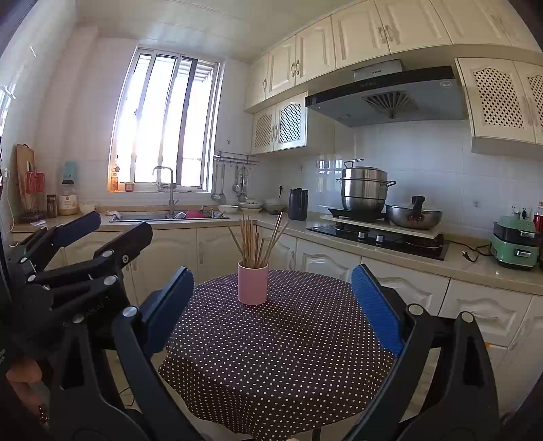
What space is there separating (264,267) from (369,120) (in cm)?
125.7

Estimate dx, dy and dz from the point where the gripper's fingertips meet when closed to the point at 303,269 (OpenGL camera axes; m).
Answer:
(0.169, -0.291, -0.963)

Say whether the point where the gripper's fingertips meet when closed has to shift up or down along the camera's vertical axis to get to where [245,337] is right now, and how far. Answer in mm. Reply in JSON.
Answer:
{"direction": "down", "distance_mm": 232}

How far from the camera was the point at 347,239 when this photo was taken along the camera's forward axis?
0.947 metres

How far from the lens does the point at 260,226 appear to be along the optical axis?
4.595ft

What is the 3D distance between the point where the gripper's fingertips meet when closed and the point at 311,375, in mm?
295

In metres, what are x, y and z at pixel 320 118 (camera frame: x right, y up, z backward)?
(0.362, 0.690, -1.453)

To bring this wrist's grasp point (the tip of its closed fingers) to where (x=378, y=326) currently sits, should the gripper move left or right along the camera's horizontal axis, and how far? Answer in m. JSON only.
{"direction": "right", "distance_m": 0.047}

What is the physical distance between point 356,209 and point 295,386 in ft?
3.154

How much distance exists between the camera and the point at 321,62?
3.573 feet

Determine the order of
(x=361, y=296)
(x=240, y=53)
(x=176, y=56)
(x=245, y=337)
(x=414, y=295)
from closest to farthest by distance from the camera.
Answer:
(x=361, y=296) → (x=245, y=337) → (x=414, y=295) → (x=176, y=56) → (x=240, y=53)

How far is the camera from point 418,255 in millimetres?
661

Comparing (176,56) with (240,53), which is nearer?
(176,56)

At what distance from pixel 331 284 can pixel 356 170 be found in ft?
2.151

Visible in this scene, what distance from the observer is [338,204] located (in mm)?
1595

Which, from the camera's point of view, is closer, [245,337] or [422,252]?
[245,337]

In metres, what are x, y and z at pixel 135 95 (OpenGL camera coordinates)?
(-1.179, 0.981, -1.318)

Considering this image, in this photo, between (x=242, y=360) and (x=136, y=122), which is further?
(x=136, y=122)

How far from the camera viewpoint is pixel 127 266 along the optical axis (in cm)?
92.9

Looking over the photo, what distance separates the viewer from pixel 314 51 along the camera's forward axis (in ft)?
3.698

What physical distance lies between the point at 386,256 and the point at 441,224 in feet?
1.989

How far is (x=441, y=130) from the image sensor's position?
0.896 metres

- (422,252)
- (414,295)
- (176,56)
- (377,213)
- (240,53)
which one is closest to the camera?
(414,295)

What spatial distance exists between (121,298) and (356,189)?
44.07 inches

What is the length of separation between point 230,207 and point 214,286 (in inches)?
43.31

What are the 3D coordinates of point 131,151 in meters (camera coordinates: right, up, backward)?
(-1.162, 0.473, -1.391)

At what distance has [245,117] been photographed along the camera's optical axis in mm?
1903
